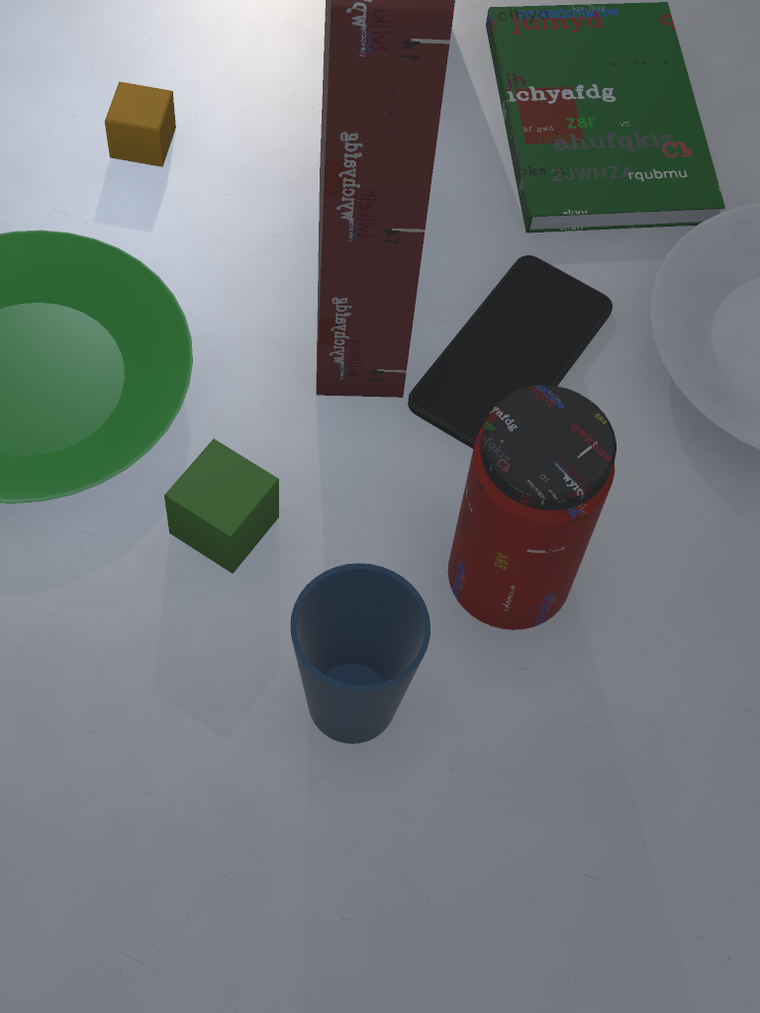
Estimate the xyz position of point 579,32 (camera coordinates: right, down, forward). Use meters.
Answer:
(0.141, -0.334, 1.041)

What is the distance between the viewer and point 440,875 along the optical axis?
2.495 ft

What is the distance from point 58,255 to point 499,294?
0.28 meters

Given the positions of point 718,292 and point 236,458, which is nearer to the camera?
point 236,458

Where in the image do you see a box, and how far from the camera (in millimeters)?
(375, 185), 734 millimeters

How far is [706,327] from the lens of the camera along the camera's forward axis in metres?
0.94

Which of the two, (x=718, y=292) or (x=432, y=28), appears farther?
(x=718, y=292)

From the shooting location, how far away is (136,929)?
29.07 inches

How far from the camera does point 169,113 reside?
38.17 inches

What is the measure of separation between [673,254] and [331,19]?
1.202 feet

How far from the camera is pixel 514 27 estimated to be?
1.04 meters

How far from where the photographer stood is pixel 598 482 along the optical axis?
705mm

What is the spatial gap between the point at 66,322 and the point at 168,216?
0.350 ft

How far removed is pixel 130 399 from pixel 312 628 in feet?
0.70

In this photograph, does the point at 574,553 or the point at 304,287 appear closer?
the point at 574,553

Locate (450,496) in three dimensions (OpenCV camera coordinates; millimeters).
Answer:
(42, -6, 871)

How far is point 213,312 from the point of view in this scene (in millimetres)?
925

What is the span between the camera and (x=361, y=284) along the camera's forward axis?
804mm
